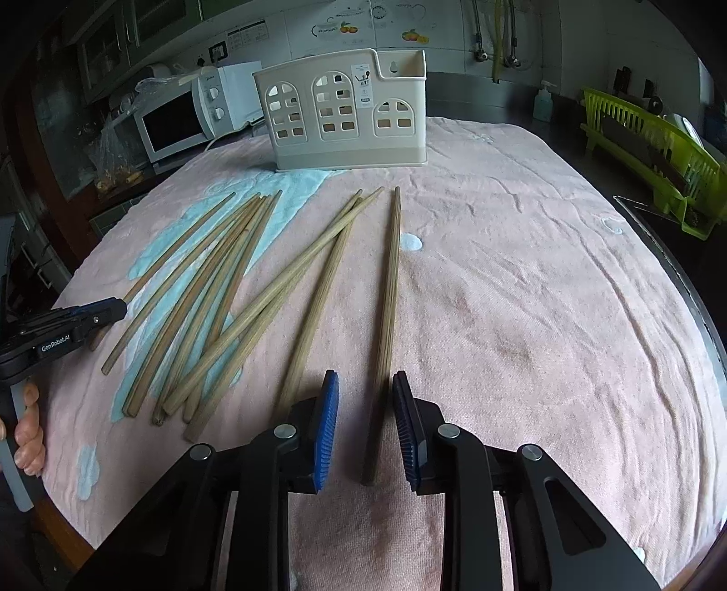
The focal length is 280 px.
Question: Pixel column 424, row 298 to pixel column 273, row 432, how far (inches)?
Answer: It's about 4.4 inches.

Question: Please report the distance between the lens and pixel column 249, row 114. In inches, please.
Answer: Depth: 28.5 inches.

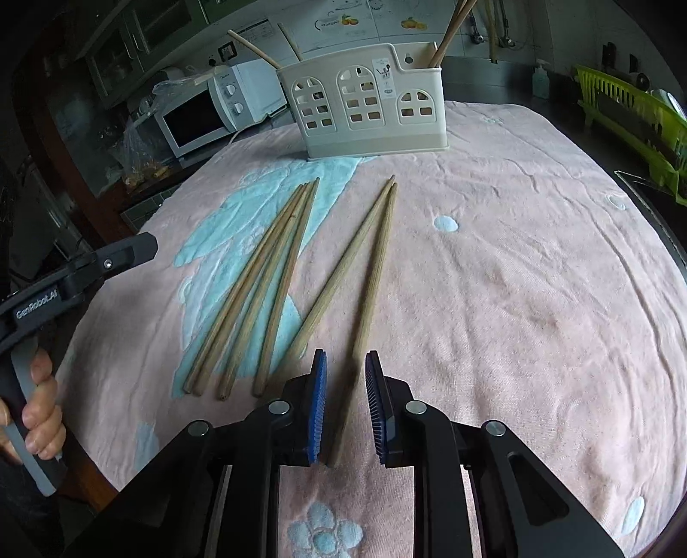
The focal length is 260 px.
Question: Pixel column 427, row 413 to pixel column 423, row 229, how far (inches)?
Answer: It's about 6.1 inches.

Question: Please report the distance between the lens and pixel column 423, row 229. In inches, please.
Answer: Depth: 7.7 inches.

